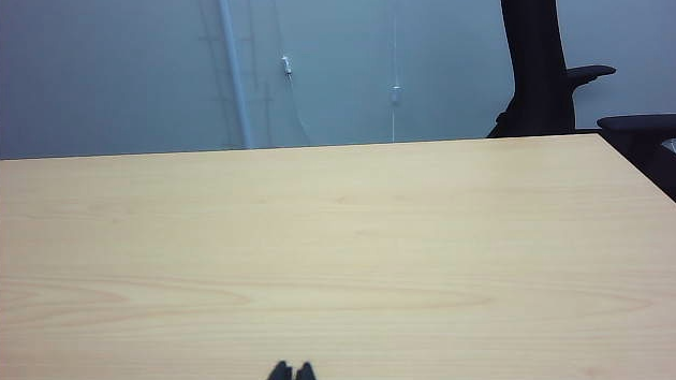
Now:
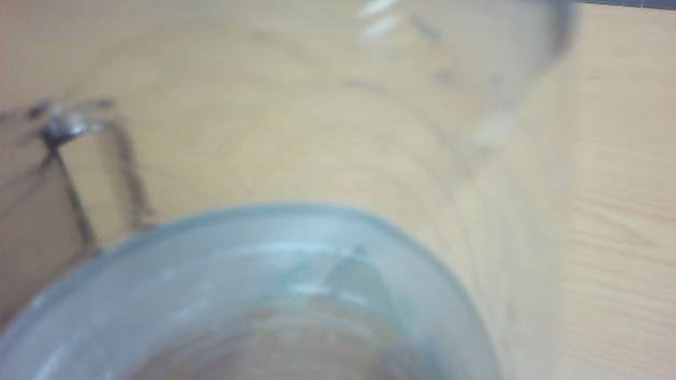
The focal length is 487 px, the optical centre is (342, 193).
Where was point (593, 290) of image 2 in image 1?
[207, 336]
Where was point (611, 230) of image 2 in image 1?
[232, 298]
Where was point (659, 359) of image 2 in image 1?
[228, 364]
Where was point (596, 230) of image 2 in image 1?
[223, 300]
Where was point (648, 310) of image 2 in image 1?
[234, 339]
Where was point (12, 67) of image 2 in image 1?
out of view
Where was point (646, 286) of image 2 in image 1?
[239, 326]
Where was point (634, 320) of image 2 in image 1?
[223, 347]
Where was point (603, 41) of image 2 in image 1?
[282, 172]
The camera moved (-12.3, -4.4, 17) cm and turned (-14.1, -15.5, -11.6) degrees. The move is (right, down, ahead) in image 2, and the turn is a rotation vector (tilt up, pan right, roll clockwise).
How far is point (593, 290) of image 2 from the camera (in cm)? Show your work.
Match in image 1: (207, 336)
Lens distortion: small
Without the rotation = (207, 336) rotated by (14.1, 15.5, 11.6) degrees = (332, 195)
Disparity in x = 332 - 593 = -261 px
Pixels from centre = 332 - 342 = -10 px
Depth = (focal length · move right - pixels from centre · move ahead) / disparity = (487 · (-12.3) - (-10) · 17) / (-261) = (-5990.1 - (-170)) / (-261) = -5820.1 / (-261) = 22.3 cm
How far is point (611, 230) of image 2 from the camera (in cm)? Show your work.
Match in image 1: (232, 298)
Lens distortion: small
Without the rotation = (232, 298) rotated by (14.1, 15.5, 11.6) degrees = (360, 166)
Disparity in x = 360 - 611 = -251 px
Pixels from centre = 360 - 342 = 18 px
Depth = (focal length · move right - pixels from centre · move ahead) / disparity = (487 · (-12.3) - 18 · 17) / (-251) = (-5990.1 - 306) / (-251) = -6296.1 / (-251) = 25.1 cm
